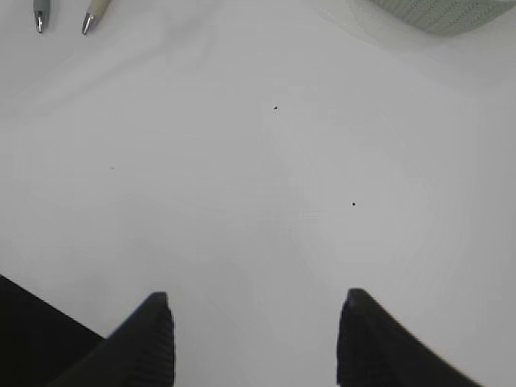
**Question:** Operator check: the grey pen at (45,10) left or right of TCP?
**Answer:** left

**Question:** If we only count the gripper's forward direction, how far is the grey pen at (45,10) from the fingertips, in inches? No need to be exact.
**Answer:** 13 in

